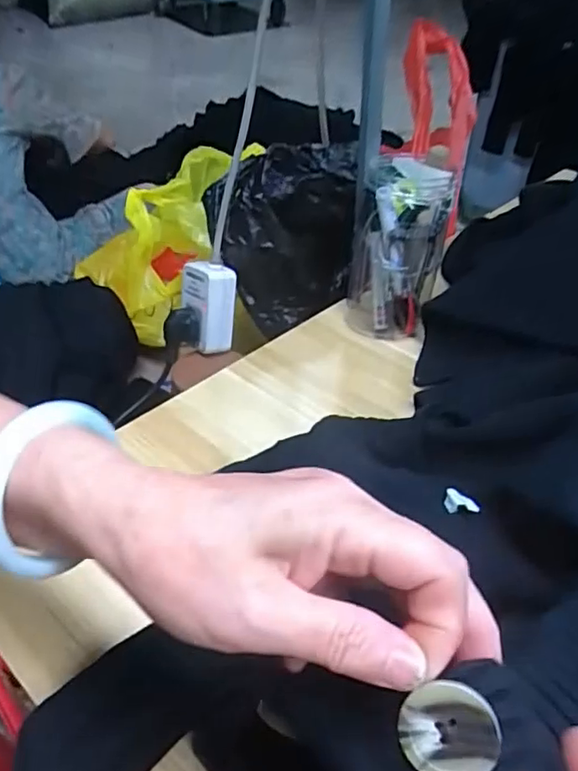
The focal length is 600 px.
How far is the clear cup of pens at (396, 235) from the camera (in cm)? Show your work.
Endpoints: (419, 159), (383, 338)
Real span: about 17.8 cm
Span in pixels = sqrt((419 - 383)^2 + (338 - 159)^2) = 183 px
Distance from the camera = focal length * real span / span in pixels = 600 * 17.8 / 183 = 58.4 cm
